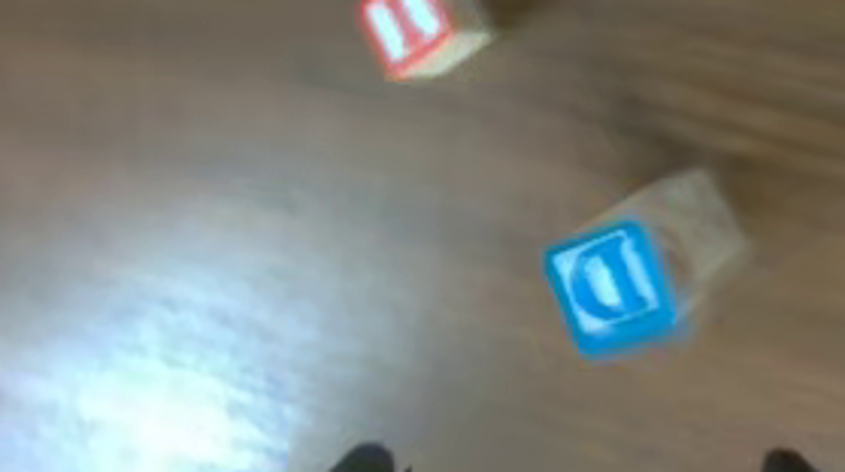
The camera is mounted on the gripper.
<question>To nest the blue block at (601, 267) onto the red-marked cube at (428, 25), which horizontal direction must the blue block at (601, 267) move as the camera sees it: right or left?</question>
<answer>left</answer>
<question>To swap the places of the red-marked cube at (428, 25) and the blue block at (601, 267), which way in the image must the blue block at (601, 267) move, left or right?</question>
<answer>left</answer>
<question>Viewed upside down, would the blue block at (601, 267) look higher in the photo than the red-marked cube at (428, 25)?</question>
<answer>yes</answer>
